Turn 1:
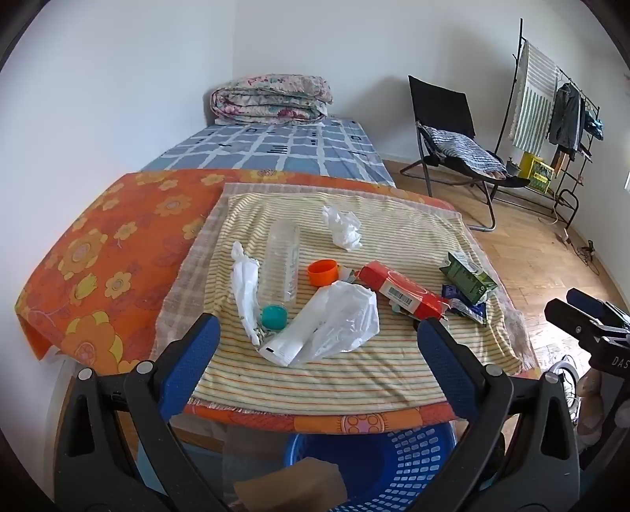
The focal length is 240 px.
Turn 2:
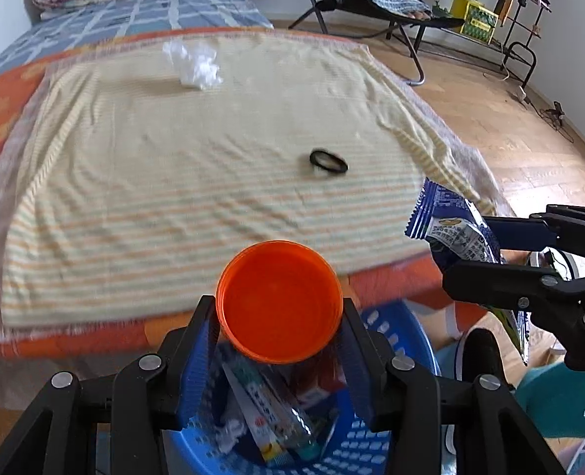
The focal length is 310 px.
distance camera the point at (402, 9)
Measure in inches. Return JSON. {"estimate_in": 38}
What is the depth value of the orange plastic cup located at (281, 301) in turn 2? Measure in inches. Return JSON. {"estimate_in": 4}
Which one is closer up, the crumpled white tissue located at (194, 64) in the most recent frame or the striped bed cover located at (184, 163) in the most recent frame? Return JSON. {"estimate": "striped bed cover"}
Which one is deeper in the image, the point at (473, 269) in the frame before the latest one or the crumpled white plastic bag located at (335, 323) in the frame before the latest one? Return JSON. {"estimate": "point at (473, 269) in the frame before the latest one"}
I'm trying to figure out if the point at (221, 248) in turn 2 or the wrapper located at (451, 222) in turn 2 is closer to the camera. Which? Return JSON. {"estimate": "wrapper located at (451, 222) in turn 2"}
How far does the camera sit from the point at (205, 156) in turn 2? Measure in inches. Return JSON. {"estimate_in": 11}
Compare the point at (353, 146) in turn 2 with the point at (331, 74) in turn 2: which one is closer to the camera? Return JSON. {"estimate": "point at (353, 146) in turn 2"}
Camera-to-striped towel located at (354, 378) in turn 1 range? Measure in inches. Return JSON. {"estimate_in": 10}
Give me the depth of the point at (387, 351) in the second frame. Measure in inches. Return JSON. {"estimate_in": 3}
